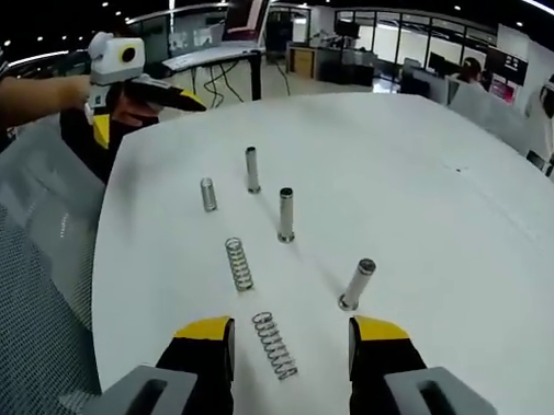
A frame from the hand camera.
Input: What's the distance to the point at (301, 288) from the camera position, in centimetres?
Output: 18.4
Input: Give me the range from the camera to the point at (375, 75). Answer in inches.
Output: 176.7
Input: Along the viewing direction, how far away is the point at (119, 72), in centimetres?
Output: 21.7
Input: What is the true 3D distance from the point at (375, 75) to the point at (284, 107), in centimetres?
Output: 540.2
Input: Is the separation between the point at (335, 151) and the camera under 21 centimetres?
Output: nope
